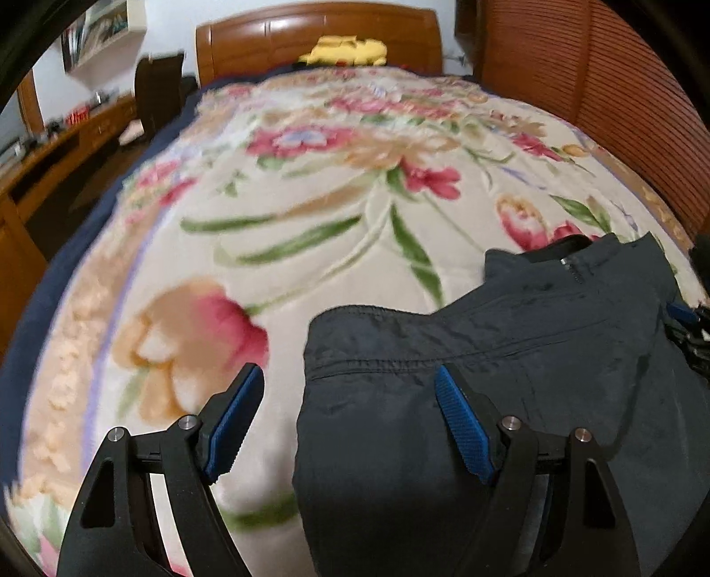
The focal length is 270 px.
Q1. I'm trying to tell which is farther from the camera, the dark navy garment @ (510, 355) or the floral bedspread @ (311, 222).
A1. floral bedspread

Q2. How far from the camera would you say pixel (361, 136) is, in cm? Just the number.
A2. 41.2

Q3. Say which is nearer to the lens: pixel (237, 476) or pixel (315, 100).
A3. pixel (237, 476)

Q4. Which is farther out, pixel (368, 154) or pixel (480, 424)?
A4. pixel (368, 154)

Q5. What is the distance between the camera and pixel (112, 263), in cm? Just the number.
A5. 24.2

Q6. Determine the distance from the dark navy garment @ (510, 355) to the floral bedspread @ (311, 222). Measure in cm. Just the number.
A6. 20.7

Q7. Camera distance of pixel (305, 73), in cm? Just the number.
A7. 90.8

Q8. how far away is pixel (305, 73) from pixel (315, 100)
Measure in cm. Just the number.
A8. 52.4

